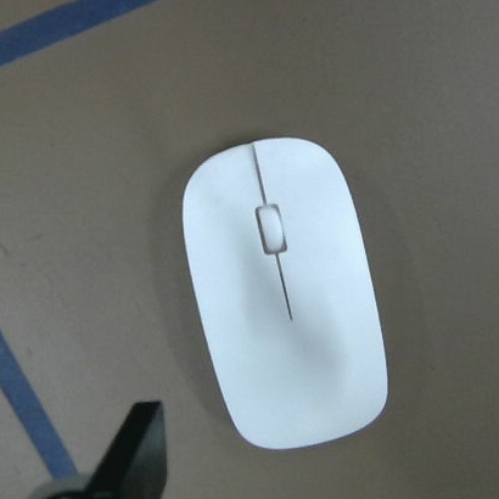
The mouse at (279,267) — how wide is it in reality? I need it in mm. I'd estimate 57 millimeters.
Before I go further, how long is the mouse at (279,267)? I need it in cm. Looks like 11.3 centimeters.
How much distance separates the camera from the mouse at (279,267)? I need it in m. Maybe 0.181 meters.
